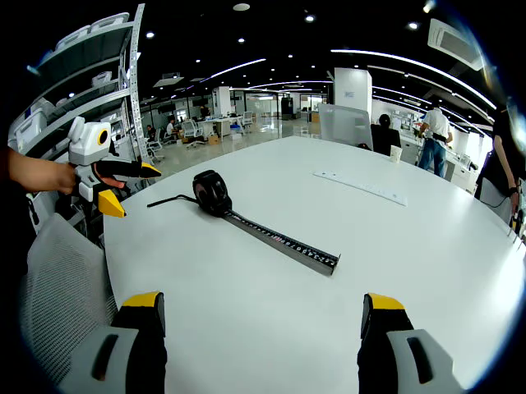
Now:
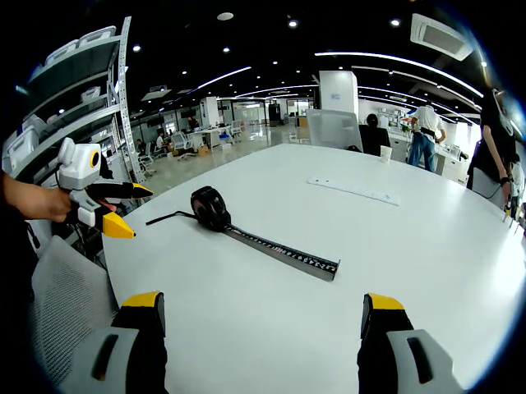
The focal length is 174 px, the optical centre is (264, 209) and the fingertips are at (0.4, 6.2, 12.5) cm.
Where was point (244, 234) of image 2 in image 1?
[244, 220]
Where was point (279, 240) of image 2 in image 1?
[280, 229]
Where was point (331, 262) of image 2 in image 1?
[331, 255]
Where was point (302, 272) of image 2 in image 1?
[301, 265]
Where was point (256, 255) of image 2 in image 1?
[256, 243]
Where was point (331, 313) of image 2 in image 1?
[327, 310]
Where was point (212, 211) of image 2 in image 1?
[213, 195]
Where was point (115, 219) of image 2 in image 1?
[109, 197]
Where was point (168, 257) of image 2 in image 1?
[166, 240]
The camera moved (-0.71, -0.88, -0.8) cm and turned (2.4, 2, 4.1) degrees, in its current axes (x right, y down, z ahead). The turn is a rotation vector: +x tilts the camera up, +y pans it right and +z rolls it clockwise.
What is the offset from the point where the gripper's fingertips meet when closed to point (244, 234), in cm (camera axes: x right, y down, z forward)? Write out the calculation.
In image 1: (244, 220)
Lens distortion: small
Corrected for the turn = (244, 220) rotated by (-2.4, -2, -4.1) degrees = (239, 229)
Disparity in x = 239 - 244 = -5 px, too small to triangulate
Depth ≈ 31.5 cm
Right of the camera = (x - centre x) * depth / focal length = (244 - 264) * 31.5 / 174 = -3.6 cm
Down from the camera = (y - centre y) * depth / focal length = (234 - 209) * 31.5 / 174 = 4.5 cm
From the fingertips = (right, down, depth) - fingertips = (-3.6, 4.5, 31.5) - (0.4, 6.2, 12.5) = (-4.0, -1.7, 19.0) cm
Between the fingers? no
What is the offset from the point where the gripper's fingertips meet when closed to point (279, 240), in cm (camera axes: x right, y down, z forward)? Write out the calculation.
In image 1: (280, 229)
Lens distortion: small
Corrected for the turn = (280, 229) rotated by (-2.4, -2, -4.1) degrees = (276, 235)
Disparity in y = 235 - 240 = -5 px, too small to triangulate
Depth ≈ 29.7 cm
Right of the camera = (x - centre x) * depth / focal length = (279 - 264) * 29.7 / 174 = 2.6 cm
Down from the camera = (y - centre y) * depth / focal length = (240 - 209) * 29.7 / 174 = 5.3 cm
From the fingertips = (right, down, depth) - fingertips = (2.6, 5.3, 29.7) - (0.4, 6.2, 12.5) = (2.2, -0.9, 17.2) cm
Between the fingers? no
